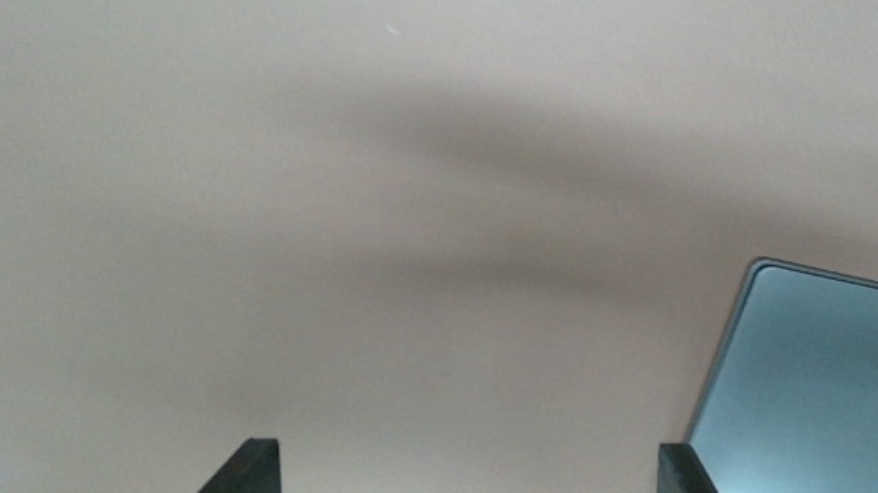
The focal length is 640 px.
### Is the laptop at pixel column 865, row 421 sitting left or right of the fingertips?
Right.

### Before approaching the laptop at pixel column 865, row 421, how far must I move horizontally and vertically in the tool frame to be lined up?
Right: 25.8 centimeters; down: 10.9 centimeters.

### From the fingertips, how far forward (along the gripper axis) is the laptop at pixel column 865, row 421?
Approximately 27.4 centimeters.

